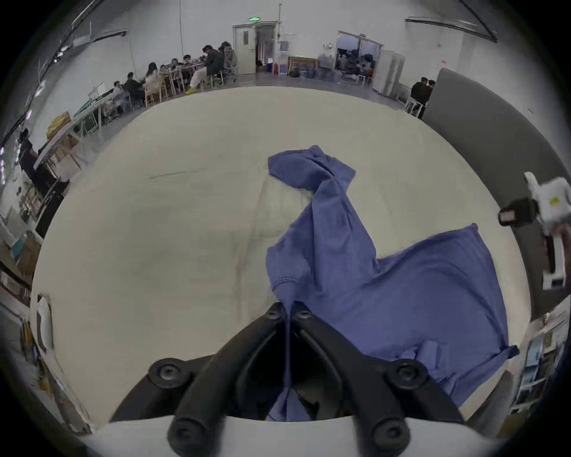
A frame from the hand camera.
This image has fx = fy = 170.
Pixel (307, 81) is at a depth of 3.7 m.
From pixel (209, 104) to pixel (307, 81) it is 5.0 m.
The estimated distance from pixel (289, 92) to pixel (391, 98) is 6.4 m.
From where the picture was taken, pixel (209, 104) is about 0.6 m away.
